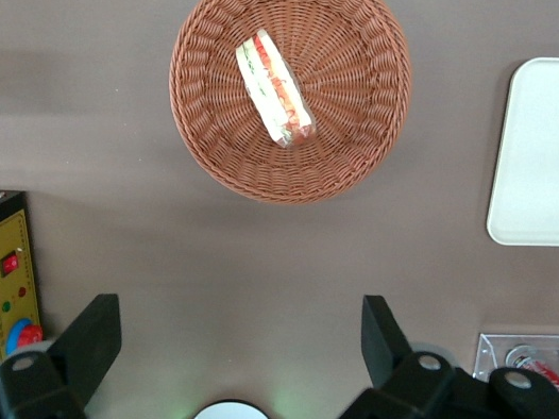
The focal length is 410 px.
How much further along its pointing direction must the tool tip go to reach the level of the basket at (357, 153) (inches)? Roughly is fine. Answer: Estimated 15 inches.
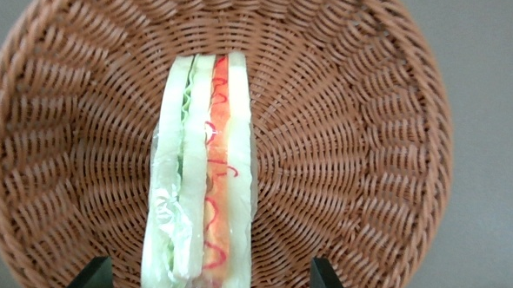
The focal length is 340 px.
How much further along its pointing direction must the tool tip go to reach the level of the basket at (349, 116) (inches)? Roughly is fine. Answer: Estimated 4 inches.
